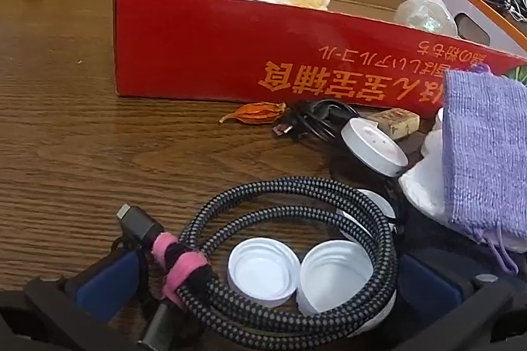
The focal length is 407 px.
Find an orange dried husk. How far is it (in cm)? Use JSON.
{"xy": [254, 114], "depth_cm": 23.6}
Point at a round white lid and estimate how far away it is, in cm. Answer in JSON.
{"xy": [374, 145], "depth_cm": 20.9}
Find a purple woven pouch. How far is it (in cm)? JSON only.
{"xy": [523, 173], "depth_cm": 15.8}
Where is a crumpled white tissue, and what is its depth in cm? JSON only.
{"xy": [423, 188], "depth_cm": 17.7}
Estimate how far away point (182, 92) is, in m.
0.240
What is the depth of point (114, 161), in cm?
19.9
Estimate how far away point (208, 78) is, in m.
0.236
